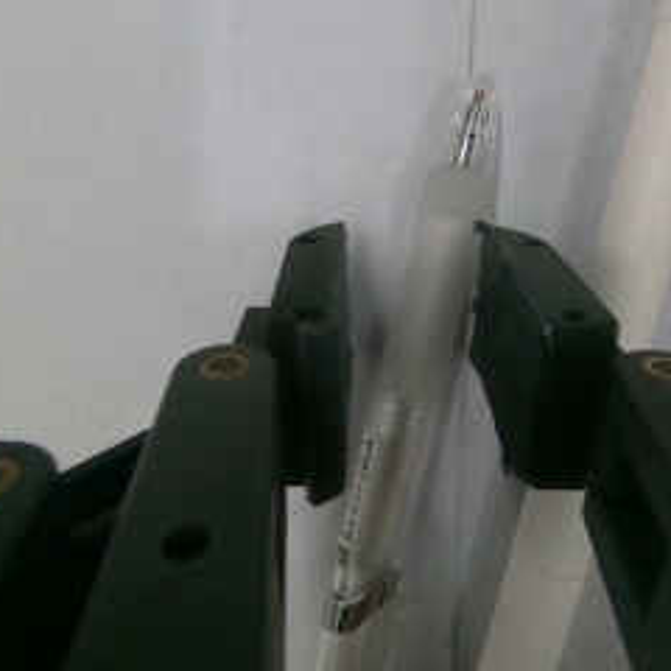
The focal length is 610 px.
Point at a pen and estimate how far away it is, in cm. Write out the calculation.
Position in the image: (423, 345)
Edge pixels: (382, 367), (450, 382)
Size in the image = sqrt((450 - 382)^2 + (382 - 367)^2) = 70 px
Real size ≈ 1.1 cm
Depth = focal length * real size / size in the image = 610 * 1.1 / 70 = 9.6 cm
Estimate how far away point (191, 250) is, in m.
0.112
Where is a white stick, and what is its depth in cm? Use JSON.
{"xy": [658, 118], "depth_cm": 9.6}
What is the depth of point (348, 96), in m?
0.107
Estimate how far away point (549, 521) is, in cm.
9.6
